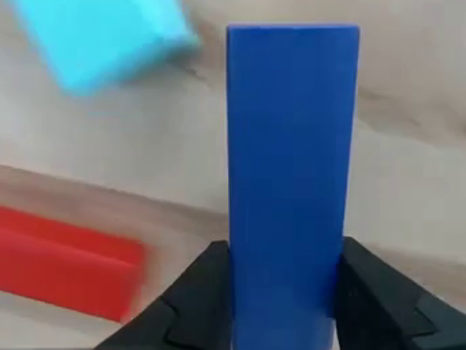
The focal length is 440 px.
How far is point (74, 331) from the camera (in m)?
0.173
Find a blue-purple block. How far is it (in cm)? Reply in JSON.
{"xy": [292, 183], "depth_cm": 8.6}
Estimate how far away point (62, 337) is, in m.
0.175
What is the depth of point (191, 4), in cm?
12.4
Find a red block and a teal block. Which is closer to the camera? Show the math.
Red block: at (33, 257), depth ≈ 14.5 cm
Teal block: at (87, 7), depth ≈ 9.9 cm
Comparison: 9.9 < 14.5
Closer to the camera: teal block
